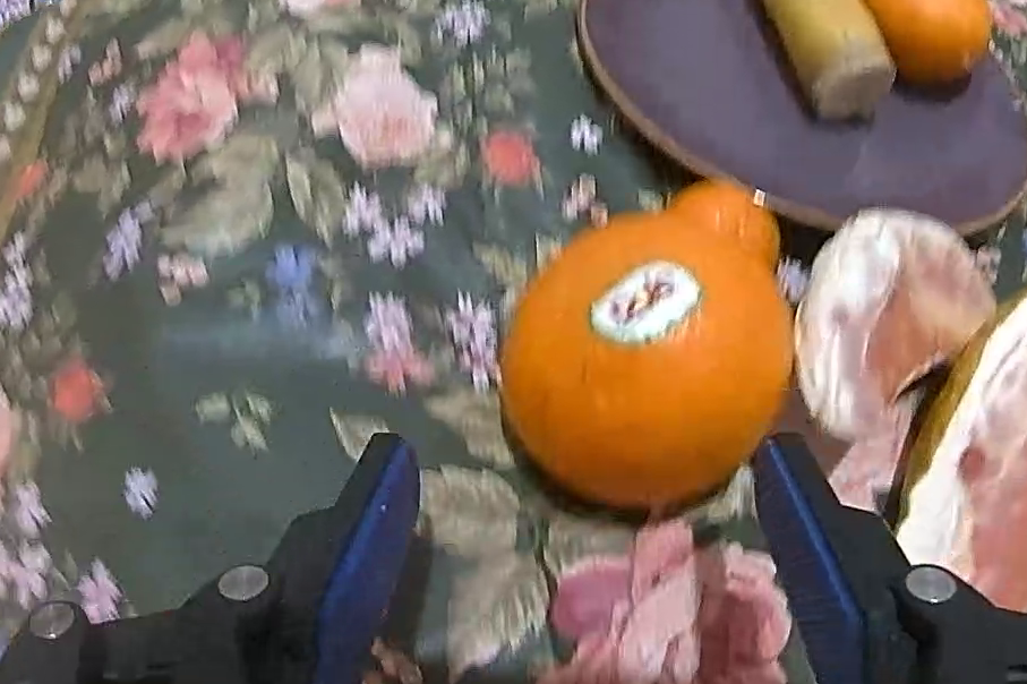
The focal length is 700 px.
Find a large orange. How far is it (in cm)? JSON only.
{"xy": [648, 350], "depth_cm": 12.8}
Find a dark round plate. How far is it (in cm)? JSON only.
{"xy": [679, 43], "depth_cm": 25.9}
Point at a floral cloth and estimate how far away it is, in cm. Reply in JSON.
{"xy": [239, 207], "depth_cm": 18.3}
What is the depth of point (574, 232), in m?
0.205
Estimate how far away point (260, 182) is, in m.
0.189
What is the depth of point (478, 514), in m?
0.152
